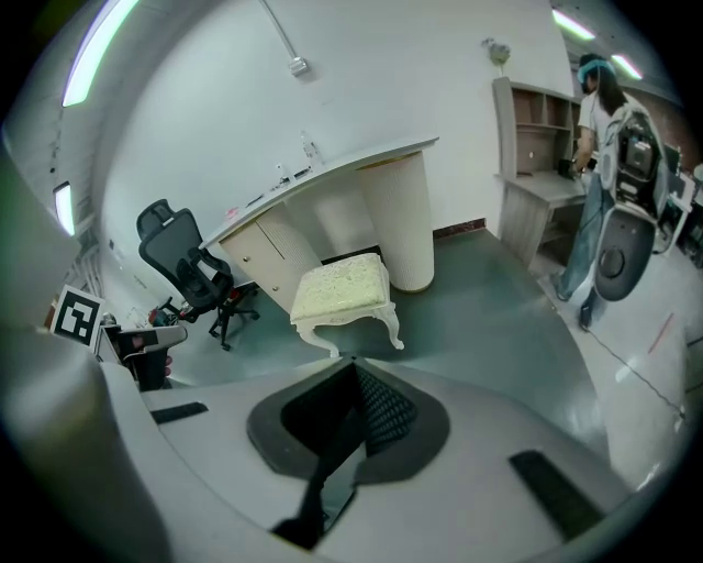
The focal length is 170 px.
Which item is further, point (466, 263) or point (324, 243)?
point (324, 243)

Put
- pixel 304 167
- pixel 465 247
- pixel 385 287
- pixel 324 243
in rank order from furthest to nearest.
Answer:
1. pixel 324 243
2. pixel 465 247
3. pixel 304 167
4. pixel 385 287

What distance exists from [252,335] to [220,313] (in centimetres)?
39.1

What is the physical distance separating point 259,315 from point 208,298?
451 millimetres

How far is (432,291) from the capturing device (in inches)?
35.79

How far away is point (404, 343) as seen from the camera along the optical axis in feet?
2.54

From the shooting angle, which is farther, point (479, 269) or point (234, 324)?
point (234, 324)

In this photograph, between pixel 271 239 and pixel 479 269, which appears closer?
pixel 271 239

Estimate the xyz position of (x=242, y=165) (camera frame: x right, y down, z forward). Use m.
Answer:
(-0.685, -0.705, 0.805)

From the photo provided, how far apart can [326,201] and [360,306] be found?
82.1 centimetres

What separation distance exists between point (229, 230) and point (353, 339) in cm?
79.6

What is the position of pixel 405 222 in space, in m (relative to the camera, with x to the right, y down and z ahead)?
(0.219, -0.229, 0.643)

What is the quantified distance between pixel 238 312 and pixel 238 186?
1059mm

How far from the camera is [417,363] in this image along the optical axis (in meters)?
0.69

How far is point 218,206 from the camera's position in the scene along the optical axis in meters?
0.97

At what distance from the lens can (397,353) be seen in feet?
2.47

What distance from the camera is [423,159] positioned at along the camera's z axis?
516mm

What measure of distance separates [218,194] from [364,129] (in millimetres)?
1053

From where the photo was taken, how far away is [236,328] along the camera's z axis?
4.365 feet

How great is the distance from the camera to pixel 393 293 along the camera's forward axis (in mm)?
1004

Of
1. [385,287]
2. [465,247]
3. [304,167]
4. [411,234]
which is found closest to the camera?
[385,287]

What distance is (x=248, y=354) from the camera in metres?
1.07

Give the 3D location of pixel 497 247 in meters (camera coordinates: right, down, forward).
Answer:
(0.986, -0.209, 0.913)
